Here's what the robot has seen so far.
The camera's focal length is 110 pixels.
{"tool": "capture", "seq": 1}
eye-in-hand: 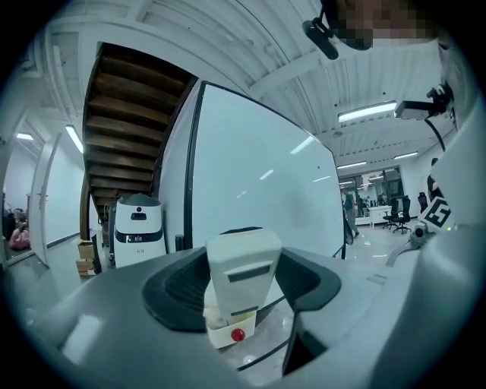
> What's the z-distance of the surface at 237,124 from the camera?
38.9 cm
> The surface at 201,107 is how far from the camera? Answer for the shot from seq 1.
33.0 cm
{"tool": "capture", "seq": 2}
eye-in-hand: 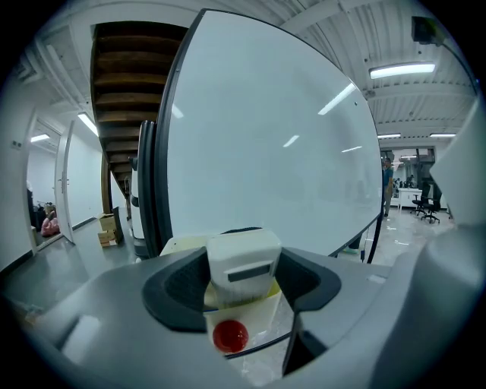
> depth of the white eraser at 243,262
7.2 cm
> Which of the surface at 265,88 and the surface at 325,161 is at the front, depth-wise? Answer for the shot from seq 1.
The surface at 325,161
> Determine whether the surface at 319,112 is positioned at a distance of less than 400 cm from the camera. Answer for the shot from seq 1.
Yes
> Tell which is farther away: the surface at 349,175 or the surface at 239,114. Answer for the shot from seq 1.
The surface at 349,175
